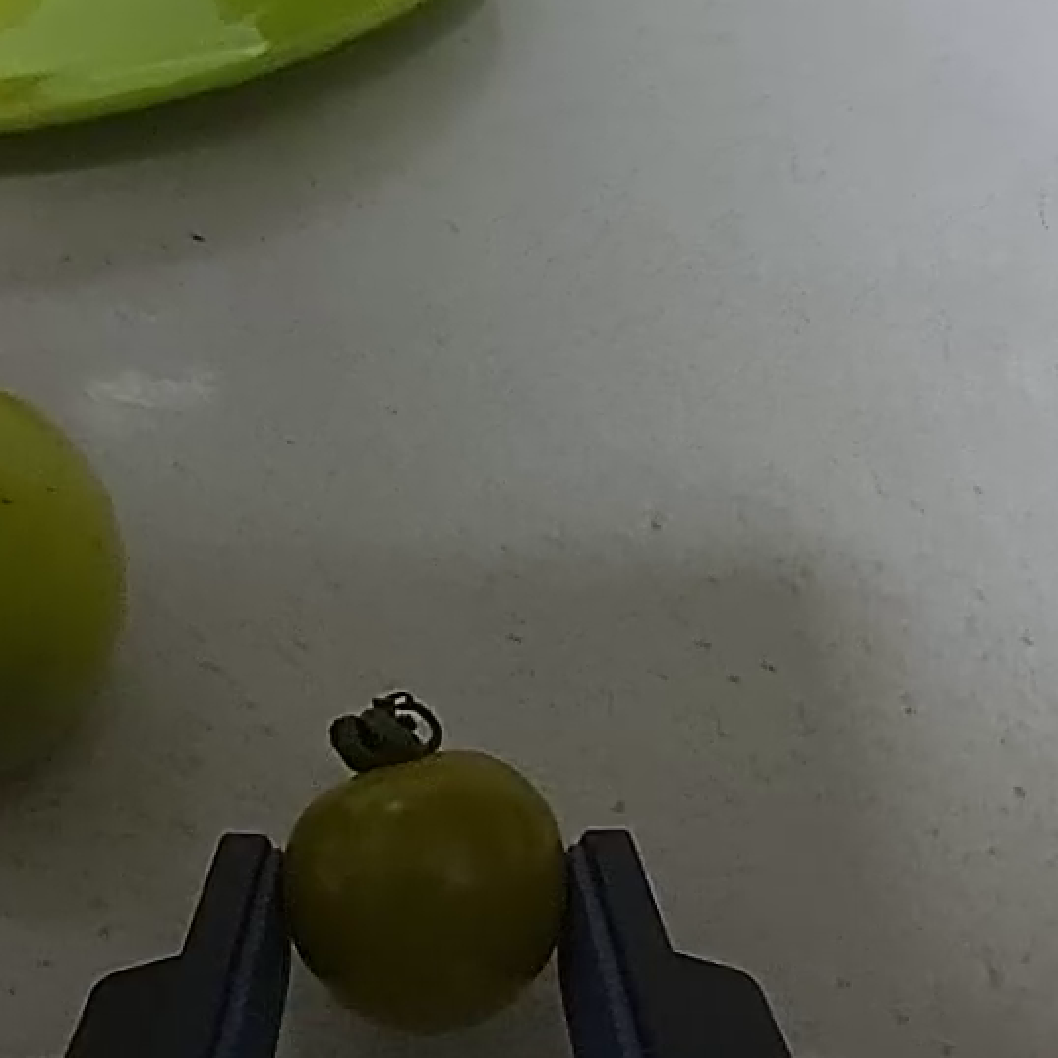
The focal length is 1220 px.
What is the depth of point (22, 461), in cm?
12.7
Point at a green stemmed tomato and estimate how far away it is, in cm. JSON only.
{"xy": [427, 911], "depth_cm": 10.8}
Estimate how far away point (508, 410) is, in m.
0.191
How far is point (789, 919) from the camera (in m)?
0.139
